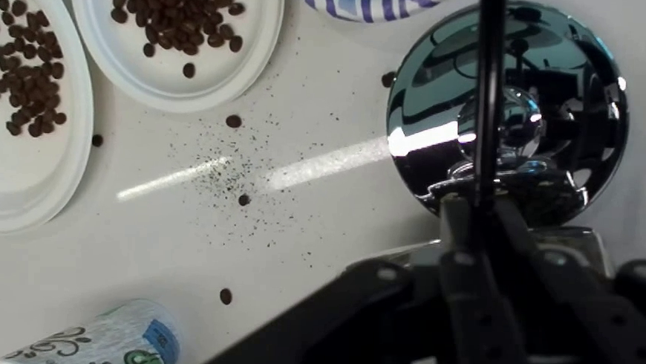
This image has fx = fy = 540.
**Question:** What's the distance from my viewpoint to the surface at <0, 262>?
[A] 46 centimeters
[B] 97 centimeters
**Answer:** [A] 46 centimeters

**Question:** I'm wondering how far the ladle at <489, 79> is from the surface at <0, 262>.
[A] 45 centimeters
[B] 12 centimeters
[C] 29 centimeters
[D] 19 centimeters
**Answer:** [A] 45 centimeters

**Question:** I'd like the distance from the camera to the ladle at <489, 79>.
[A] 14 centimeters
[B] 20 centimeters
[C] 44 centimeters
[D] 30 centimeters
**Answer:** [A] 14 centimeters

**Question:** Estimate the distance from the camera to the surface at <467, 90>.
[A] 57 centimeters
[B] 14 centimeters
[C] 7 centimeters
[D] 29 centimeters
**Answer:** [D] 29 centimeters

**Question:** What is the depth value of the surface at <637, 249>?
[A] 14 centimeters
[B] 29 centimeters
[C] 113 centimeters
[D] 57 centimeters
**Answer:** [B] 29 centimeters

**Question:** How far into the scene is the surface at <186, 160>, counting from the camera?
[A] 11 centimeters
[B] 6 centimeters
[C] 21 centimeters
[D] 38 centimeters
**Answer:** [D] 38 centimeters

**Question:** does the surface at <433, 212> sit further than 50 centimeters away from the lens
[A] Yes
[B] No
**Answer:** [B] No

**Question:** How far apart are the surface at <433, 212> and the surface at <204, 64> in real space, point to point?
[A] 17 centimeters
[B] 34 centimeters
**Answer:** [A] 17 centimeters

